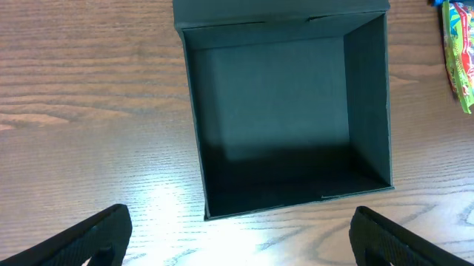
How far are the pincers' tips from the box seen at 286,66 (centimeters)? From the end effector fingertips to the box seen at 286,66 it is 24.3 centimeters.
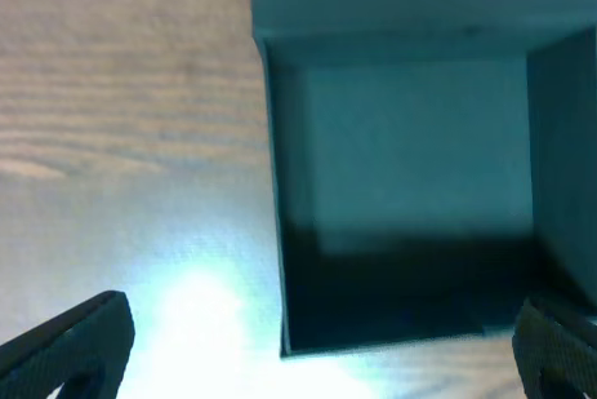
How far are the pincers' tips from the box seen at 427,30 (centimeters)? From the end effector fingertips to the box seen at 427,30 it is 18.6 centimeters.
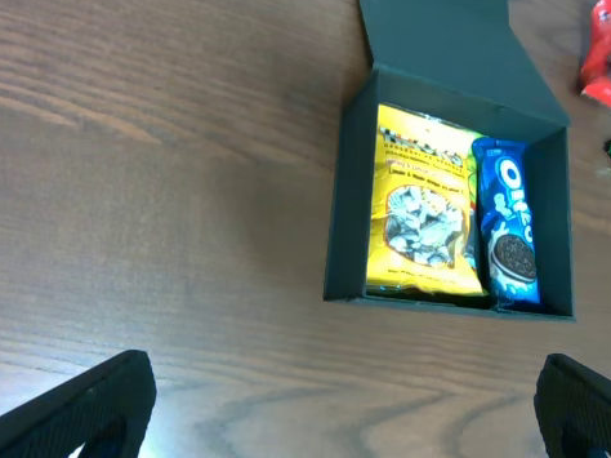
How far are the pincers' tips from the blue packet seen at 507,231 (centimeters)? From the end effector fingertips to the blue packet seen at 507,231 it is 32.8 centimeters.
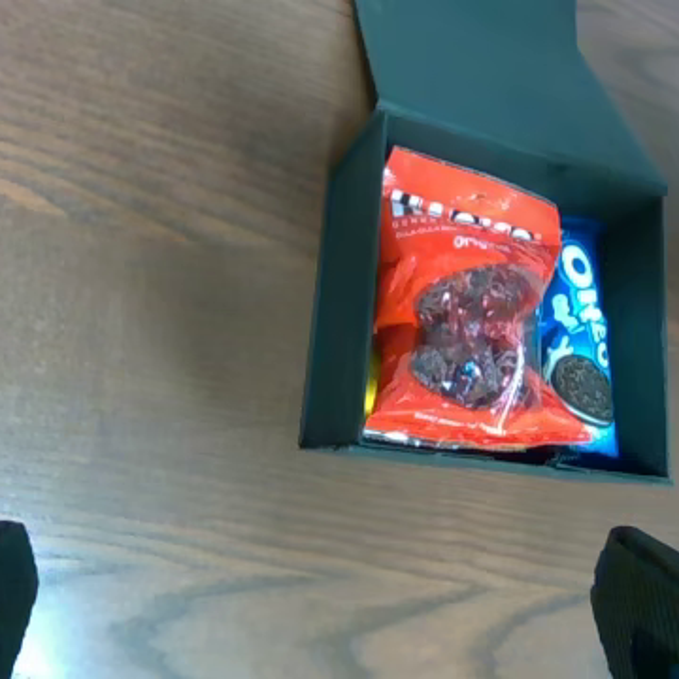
How far are the pincers' tips from the Oreo pack seen at 576,366 (centimeters)? From the end effector fingertips to the Oreo pack seen at 576,366 it is 32.6 centimeters.
